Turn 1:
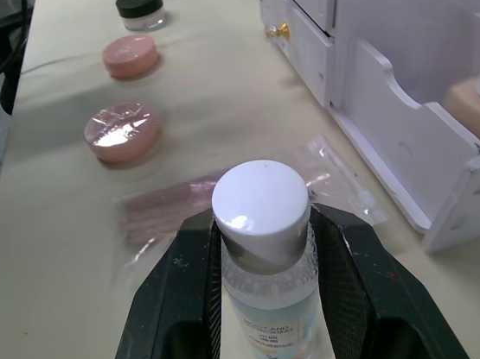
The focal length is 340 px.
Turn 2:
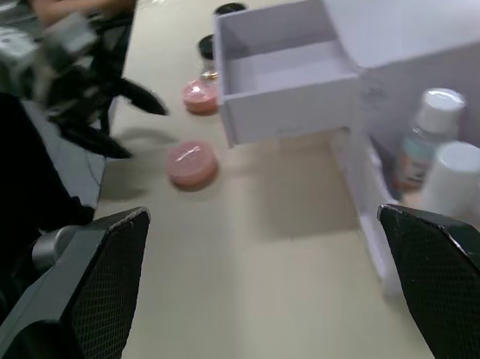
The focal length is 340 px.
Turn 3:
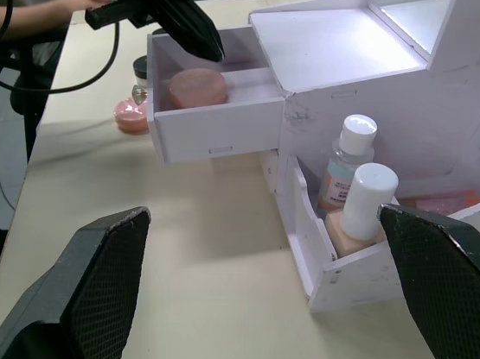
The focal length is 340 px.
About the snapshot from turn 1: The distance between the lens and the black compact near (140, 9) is 37.4 cm.
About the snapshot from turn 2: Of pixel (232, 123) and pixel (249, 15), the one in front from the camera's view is pixel (232, 123).
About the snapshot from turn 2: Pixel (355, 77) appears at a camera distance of 24.2 cm.
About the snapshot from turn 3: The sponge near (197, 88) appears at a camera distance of 31.6 cm.
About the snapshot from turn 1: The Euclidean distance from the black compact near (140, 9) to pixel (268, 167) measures 36.1 cm.
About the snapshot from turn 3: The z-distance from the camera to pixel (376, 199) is 18.7 cm.
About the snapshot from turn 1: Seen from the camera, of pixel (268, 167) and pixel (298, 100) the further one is pixel (298, 100).
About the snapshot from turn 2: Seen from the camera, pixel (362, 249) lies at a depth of 27.6 cm.
